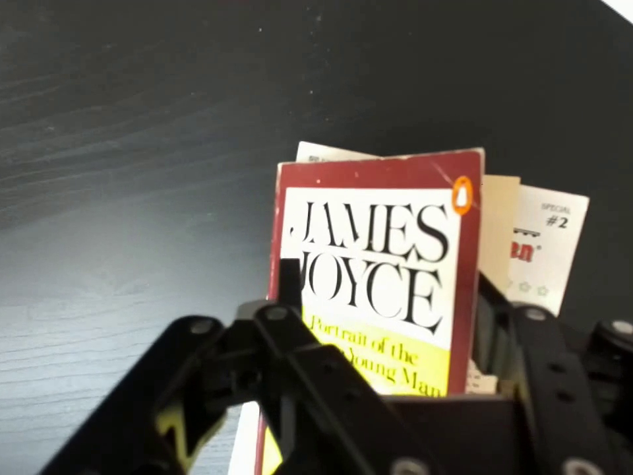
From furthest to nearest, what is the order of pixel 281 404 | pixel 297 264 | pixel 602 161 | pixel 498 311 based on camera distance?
pixel 602 161 > pixel 297 264 > pixel 498 311 > pixel 281 404

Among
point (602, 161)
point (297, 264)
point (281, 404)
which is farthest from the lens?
point (602, 161)

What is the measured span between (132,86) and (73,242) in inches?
3.44

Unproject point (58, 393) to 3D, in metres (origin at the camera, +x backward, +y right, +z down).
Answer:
(-0.252, -0.139, 0.084)

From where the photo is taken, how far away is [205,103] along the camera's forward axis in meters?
0.244

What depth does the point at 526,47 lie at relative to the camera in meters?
0.240

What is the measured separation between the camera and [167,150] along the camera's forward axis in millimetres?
245

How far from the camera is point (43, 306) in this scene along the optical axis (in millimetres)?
250

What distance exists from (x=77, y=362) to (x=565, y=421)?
0.793 feet

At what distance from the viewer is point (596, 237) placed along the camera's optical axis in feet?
0.793

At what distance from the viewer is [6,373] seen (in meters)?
0.253

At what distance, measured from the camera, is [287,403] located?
10.2 centimetres

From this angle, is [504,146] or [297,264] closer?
[297,264]

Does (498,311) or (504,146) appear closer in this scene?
(498,311)

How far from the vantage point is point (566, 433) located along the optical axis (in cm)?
7.8

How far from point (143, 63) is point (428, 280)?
184 mm

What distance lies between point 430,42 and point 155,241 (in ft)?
0.557

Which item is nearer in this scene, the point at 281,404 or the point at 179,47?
the point at 281,404

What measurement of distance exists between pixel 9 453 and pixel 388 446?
27.0cm

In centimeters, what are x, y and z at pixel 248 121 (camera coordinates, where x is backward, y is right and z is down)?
(-24.3, -3.4, -5.9)

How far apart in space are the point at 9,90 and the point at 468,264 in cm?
24.6

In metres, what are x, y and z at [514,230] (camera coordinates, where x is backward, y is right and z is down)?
(-0.239, 0.095, -0.003)

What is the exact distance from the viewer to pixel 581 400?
0.292ft
